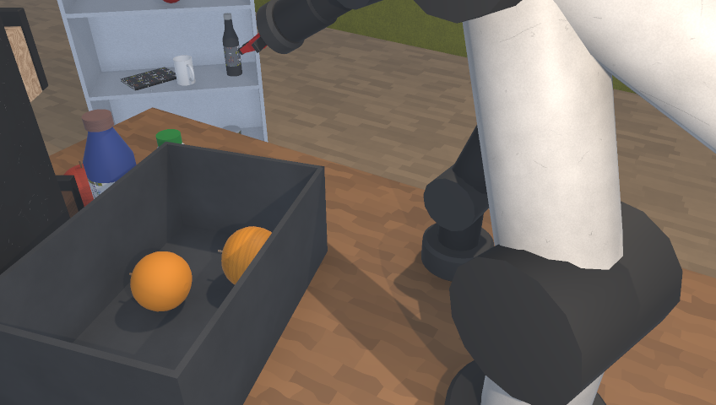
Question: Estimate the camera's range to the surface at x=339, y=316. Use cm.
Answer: About 60.4 cm from the camera.

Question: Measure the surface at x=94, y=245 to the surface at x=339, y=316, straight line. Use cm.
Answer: ~26.0 cm

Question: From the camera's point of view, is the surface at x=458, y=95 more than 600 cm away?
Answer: No.

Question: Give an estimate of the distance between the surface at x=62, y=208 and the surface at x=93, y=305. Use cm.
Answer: My estimate is 11.1 cm.

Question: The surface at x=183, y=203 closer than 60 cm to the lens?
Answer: No.

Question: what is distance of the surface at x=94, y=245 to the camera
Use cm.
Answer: That's 57.6 cm.

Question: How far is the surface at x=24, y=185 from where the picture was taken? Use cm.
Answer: 53.9 cm.

